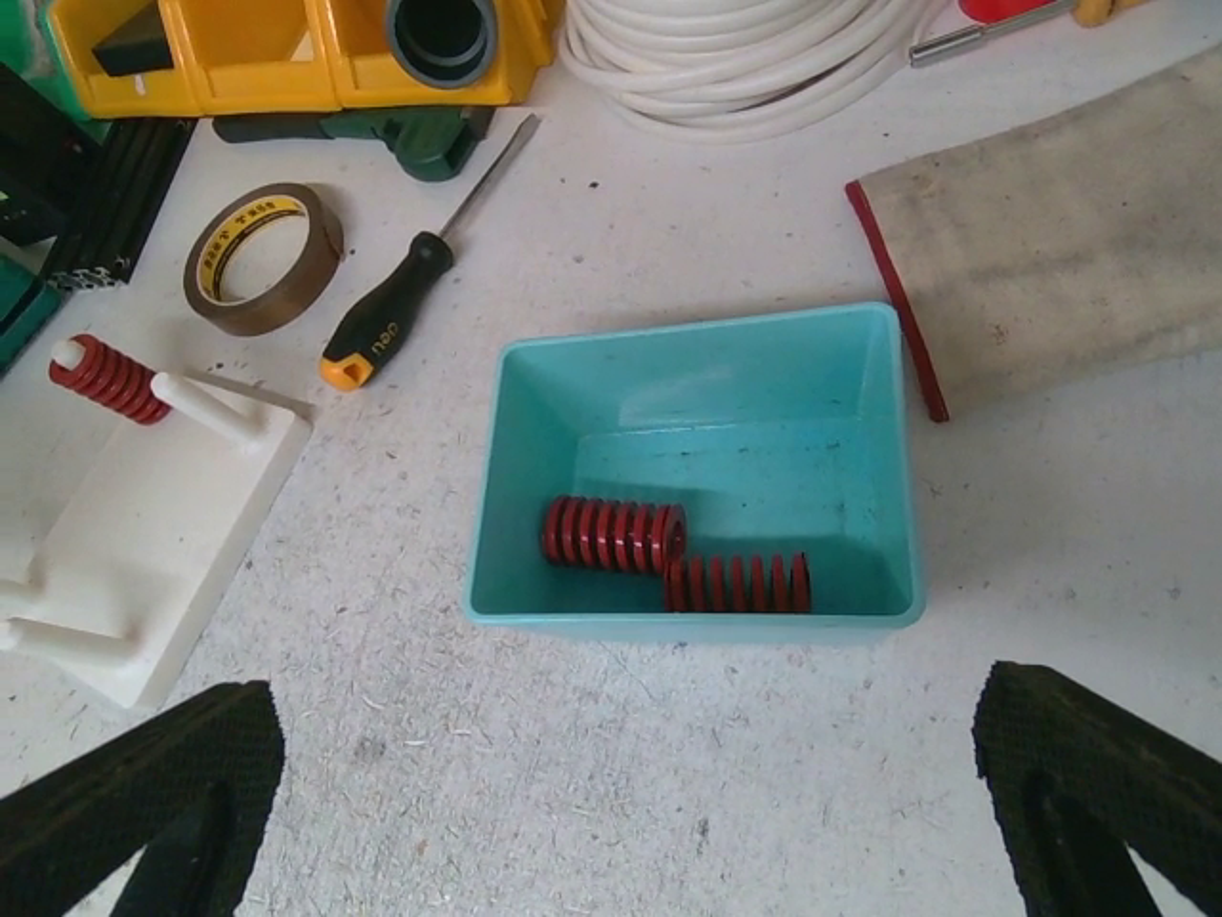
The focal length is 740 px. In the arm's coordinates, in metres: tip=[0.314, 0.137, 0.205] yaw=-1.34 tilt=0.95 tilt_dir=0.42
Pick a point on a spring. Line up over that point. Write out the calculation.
Spring: pixel (587, 533)
Going straight down, the gripper lands at: (758, 779)
Error right in the image ≈ -0.055 m
Error up in the image ≈ 0.088 m
Image right, in the arm's axes = (cos(yaw), sin(yaw)) = (cos(-1.34), sin(-1.34)) = (0.229, -0.973)
Image up, in the arm's axes = (-sin(yaw), cos(yaw)) = (0.973, 0.229)
Move = error right * image right + error up * image up = -0.055 * (0.229, -0.973) + 0.088 * (0.973, 0.229) = (0.073, 0.074) m
Goal = tip + move = (0.314, 0.137) + (0.073, 0.074) = (0.387, 0.211) m
Distance to move = sqrt(0.073^2 + 0.074^2) = 0.104 m
Lined up already (within 0.02 m)? 0.104 >= 0.02, so no
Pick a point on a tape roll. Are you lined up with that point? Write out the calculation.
Tape roll: pixel (252, 316)
Going straight down, the gripper lands at: (758, 779)
Error right in the image ≈ -0.262 m
Error up in the image ≈ 0.244 m
Image right, in the arm's axes = (cos(yaw), sin(yaw)) = (cos(-1.34), sin(-1.34)) = (0.229, -0.973)
Image up, in the arm's axes = (-sin(yaw), cos(yaw)) = (0.973, 0.229)
Move = error right * image right + error up * image up = -0.262 * (0.229, -0.973) + 0.244 * (0.973, 0.229) = (0.177, 0.311) m
Goal = tip + move = (0.314, 0.137) + (0.177, 0.311) = (0.491, 0.448) m
Distance to move = sqrt(0.177^2 + 0.311^2) = 0.358 m
Lined up (within 0.02 m)? 0.358 >= 0.02, so no
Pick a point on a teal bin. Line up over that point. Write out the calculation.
Teal bin: pixel (760, 425)
Going straight down, the gripper lands at: (758, 779)
Error right in the image ≈ 0.014 m
Error up in the image ≈ 0.138 m
Image right, in the arm's axes = (cos(yaw), sin(yaw)) = (cos(-1.34), sin(-1.34)) = (0.229, -0.973)
Image up, in the arm's axes = (-sin(yaw), cos(yaw)) = (0.973, 0.229)
Move = error right * image right + error up * image up = 0.014 * (0.229, -0.973) + 0.138 * (0.973, 0.229) = (0.137, 0.018) m
Goal = tip + move = (0.314, 0.137) + (0.137, 0.018) = (0.451, 0.155) m
Distance to move = sqrt(0.137^2 + 0.018^2) = 0.138 m
Lined up already (within 0.02 m)? 0.138 >= 0.02, so no
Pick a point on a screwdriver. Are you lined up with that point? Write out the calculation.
Screwdriver: pixel (375, 325)
Going straight down, the gripper lands at: (758, 779)
Error right in the image ≈ -0.172 m
Error up in the image ≈ 0.213 m
Image right, in the arm's axes = (cos(yaw), sin(yaw)) = (cos(-1.34), sin(-1.34)) = (0.229, -0.973)
Image up, in the arm's axes = (-sin(yaw), cos(yaw)) = (0.973, 0.229)
Move = error right * image right + error up * image up = -0.172 * (0.229, -0.973) + 0.213 * (0.973, 0.229) = (0.168, 0.216) m
Goal = tip + move = (0.314, 0.137) + (0.168, 0.216) = (0.482, 0.353) m
Distance to move = sqrt(0.168^2 + 0.216^2) = 0.274 m
Lined up (within 0.02 m)? 0.274 >= 0.02, so no
